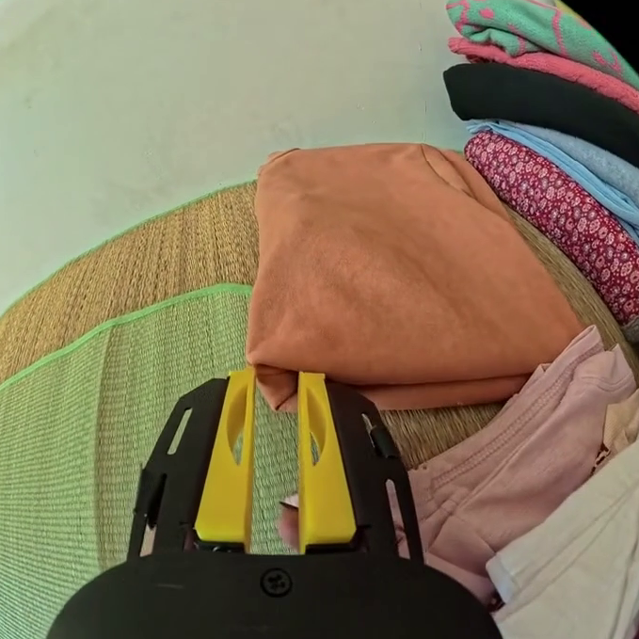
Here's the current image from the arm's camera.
- What's the depth of the spot at (174, 202) in this frame? Give it in centimeters.
= 51.0
- Less than 11 centimetres from the camera: is that where the spot at (101, 397) is?
= no
- From where this photo was taken, how far away is the spot at (135, 297)? Give it in centimeters.
= 33.5
- Could you estimate how far the spot at (177, 318) is from the camera? Give it in centimeters.
= 29.1
- I'm trying to tell which is farther from the camera, the spot at (160, 329) or the spot at (110, 544).
= spot at (160, 329)
- please estimate depth for the spot at (278, 512)
Give it in centimeters.
= 15.2
- How far is it from the spot at (135, 297) over to the spot at (110, 544)? Give it in centimeters.
= 32.6
- Length of the straight line joining the spot at (174, 202) and the spot at (101, 397)? Give it in centimeters.
= 45.5
